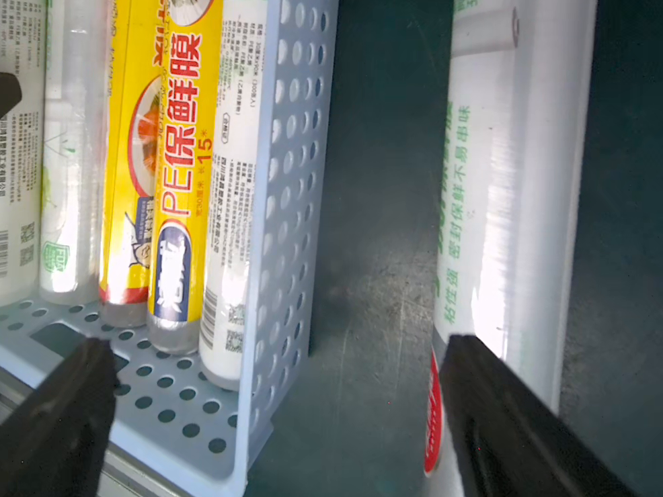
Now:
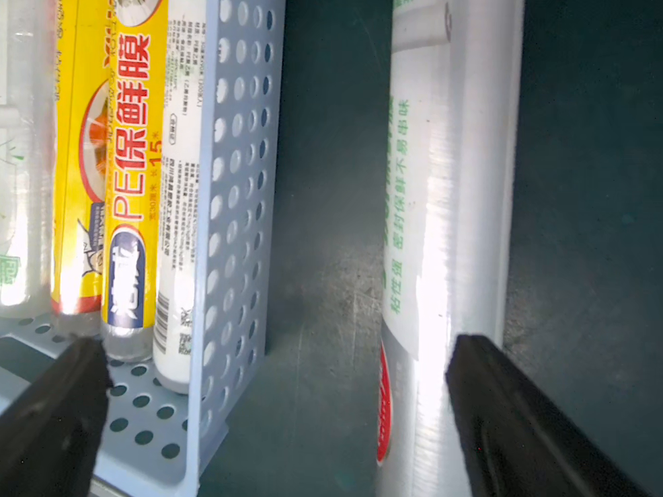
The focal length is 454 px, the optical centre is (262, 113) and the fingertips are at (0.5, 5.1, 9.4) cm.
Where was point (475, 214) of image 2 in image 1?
[537, 225]
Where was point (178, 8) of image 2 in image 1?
[234, 9]
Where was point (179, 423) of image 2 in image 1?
[225, 418]
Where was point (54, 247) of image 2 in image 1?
[103, 238]
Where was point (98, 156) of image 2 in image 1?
[146, 151]
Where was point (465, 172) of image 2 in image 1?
[528, 182]
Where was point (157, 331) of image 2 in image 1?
[203, 326]
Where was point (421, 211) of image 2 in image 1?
[481, 221]
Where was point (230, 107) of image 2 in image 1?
[286, 108]
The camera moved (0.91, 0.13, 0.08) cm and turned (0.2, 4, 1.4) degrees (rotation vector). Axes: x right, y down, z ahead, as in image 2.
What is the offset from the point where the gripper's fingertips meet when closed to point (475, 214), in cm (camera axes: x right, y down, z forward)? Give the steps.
Match in image 1: (537, 225)
Lens distortion: small
Without the rotation = (537, 225) rotated by (-0.2, -4, -1.4) degrees = (498, 216)
Disparity in x = 498 − 475 = 23 px
Pixels from centre = 498 − 262 = 236 px
Depth = (focal length × move right − pixels from centre × move ahead) / disparity = (454 × 0.91 − 236 × 0.08) / 23 = (413.14 − 18.88) / 23 = 394.26 / 23 = 17.1 cm
Right of the camera ≈ 8.0 cm
Down from the camera ≈ 3.5 cm
From the fingertips = (right, down, depth) − fingertips = (8.0, 3.5, 17.1) − (0.5, 5.1, 9.4) = (7.5, -1.6, 7.7) cm
Between the fingers? no
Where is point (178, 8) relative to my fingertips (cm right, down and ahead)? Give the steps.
Match in image 1: (234, 9)
Lens distortion: small
Without the rotation = (234, 9) rotated by (-0.2, -4, -1.4) degrees = (199, 11)
Disparity in x = 199 − 178 = 21 px
Pixels from centre = 199 − 262 = -63 px
Depth = (focal length × move right − pixels from centre × move ahead) / disparity = (454 × 0.91 − (-63) × 0.08) / 21 = (413.14 − (-5.04)) / 21 = 418.18 / 21 = 19.9 cm
Right of the camera ≈ -3.7 cm
Down from the camera ≈ -4.3 cm
From the fingertips = (right, down, depth) − fingertips = (-3.7, -4.3, 19.9) − (0.5, 5.1, 9.4) = (-4.2, -9.4, 10.5) cm
Between the fingers? no
